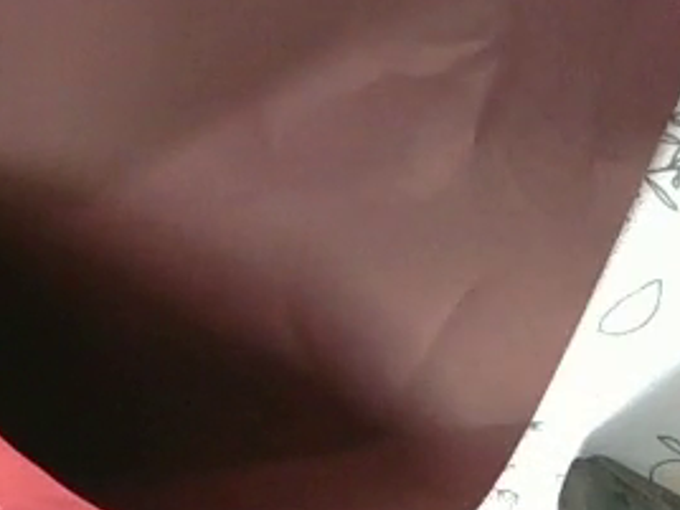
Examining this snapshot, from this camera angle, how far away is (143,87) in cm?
14.9

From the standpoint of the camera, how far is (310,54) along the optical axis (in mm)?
133

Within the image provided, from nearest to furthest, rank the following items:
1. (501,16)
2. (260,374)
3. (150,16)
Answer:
(501,16) → (150,16) → (260,374)

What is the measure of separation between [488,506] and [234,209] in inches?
2.51

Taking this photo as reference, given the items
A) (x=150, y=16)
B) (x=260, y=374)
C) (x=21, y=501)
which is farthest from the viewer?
(x=21, y=501)

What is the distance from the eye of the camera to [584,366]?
14.0cm

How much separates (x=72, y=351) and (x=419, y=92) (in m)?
0.091

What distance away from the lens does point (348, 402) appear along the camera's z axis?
0.161 meters

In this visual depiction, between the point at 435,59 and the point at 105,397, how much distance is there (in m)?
0.098

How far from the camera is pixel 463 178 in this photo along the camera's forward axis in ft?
0.437

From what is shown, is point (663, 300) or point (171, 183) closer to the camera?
point (663, 300)

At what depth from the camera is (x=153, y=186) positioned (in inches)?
6.19

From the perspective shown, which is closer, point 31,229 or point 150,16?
point 150,16

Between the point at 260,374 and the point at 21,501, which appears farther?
the point at 21,501

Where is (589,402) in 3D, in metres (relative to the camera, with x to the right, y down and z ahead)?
(0.035, 0.021, 0.143)

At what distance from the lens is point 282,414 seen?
16.9 cm

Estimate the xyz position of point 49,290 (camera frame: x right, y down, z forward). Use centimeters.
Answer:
(-5.4, 0.7, 18.1)

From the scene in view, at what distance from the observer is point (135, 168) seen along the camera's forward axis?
0.515 feet

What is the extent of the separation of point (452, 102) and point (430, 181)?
0.47 inches

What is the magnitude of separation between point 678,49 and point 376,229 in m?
0.047

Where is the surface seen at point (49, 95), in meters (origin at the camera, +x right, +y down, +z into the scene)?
(-0.046, -0.025, 0.157)

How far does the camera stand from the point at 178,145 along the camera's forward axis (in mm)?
151

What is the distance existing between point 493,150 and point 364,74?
1.9cm
